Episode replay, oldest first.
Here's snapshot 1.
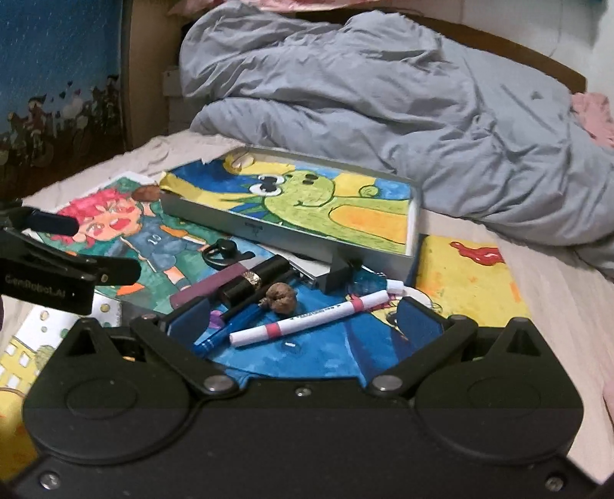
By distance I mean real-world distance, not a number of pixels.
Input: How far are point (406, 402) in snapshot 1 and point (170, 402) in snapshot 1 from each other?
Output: Approx. 5.0 centimetres.
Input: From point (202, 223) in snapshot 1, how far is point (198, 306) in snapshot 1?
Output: Approx. 26.7 centimetres.
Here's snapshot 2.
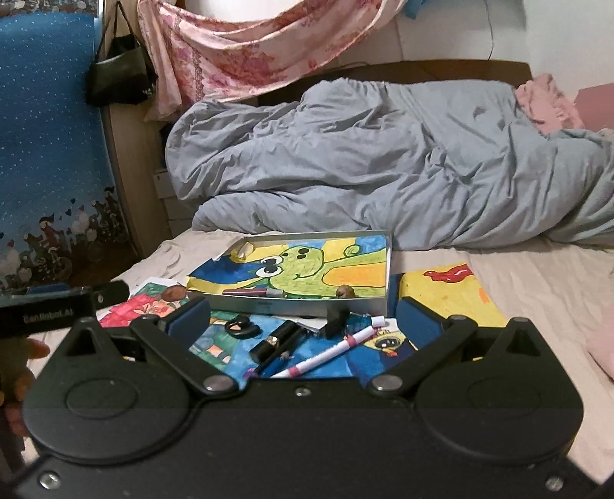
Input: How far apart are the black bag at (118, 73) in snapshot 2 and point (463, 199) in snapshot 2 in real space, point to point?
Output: Approx. 144.7 centimetres.
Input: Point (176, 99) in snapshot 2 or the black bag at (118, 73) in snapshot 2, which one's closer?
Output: The black bag at (118, 73) in snapshot 2.
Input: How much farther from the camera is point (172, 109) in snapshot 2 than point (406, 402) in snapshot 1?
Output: 115.5 centimetres.
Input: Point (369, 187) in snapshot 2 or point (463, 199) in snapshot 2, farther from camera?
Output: Point (369, 187) in snapshot 2.
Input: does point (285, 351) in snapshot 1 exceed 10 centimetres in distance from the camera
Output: Yep.
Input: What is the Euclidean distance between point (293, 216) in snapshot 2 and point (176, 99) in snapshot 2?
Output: Approx. 103.0 centimetres.
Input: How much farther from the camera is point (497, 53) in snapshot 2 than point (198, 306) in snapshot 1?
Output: 90.7 centimetres.
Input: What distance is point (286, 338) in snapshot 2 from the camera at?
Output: Approx. 36.3 centimetres.
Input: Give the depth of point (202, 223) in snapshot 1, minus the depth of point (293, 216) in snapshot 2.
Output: -32.6 centimetres.
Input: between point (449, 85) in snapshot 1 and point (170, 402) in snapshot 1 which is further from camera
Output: Point (449, 85) in snapshot 1.
